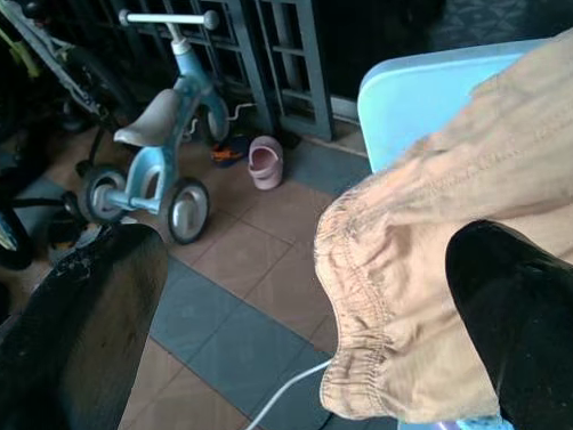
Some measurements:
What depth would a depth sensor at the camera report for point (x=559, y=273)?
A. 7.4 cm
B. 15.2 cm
A

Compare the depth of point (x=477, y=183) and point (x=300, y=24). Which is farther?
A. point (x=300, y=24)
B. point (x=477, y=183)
A

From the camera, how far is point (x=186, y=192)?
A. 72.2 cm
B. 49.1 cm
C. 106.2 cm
C

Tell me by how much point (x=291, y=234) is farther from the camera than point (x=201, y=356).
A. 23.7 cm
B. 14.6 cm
B

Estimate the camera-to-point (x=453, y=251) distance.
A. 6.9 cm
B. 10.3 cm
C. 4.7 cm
B

